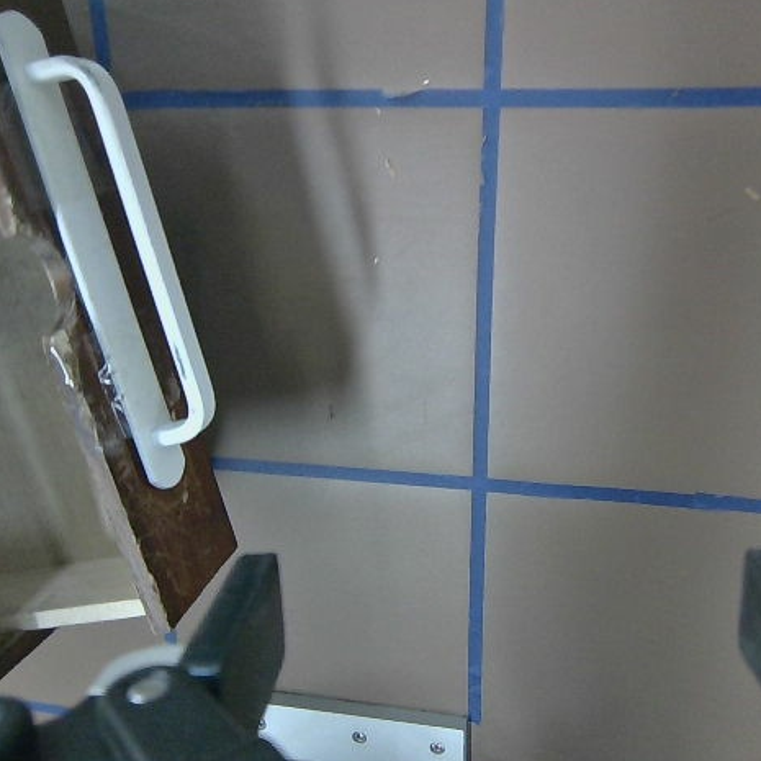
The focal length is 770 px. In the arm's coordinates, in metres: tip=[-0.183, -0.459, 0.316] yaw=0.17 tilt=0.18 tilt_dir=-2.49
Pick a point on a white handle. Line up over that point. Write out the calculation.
White handle: at (33, 72)
Going straight down, the gripper lands at: (566, 298)
Gap right in the picture: about -0.208 m
Gap up in the picture: about 0.119 m
Picture right, in the arm's axes = (cos(yaw), sin(yaw)) = (cos(0.17), sin(0.17)) = (0.986, 0.169)
Picture up, in the arm's axes = (-sin(yaw), cos(yaw)) = (-0.169, 0.986)
Move = gap right * picture right + gap up * picture up = -0.208 * (0.986, 0.169) + 0.119 * (-0.169, 0.986) = (-0.225, 0.082) m
New position = tip + move = (-0.183, -0.459) + (-0.225, 0.082) = (-0.408, -0.377) m
Length of the move = sqrt((-0.225)^2 + 0.082^2) = 0.239 m
Lined up already (within 0.02 m)? 0.239 >= 0.02, so no
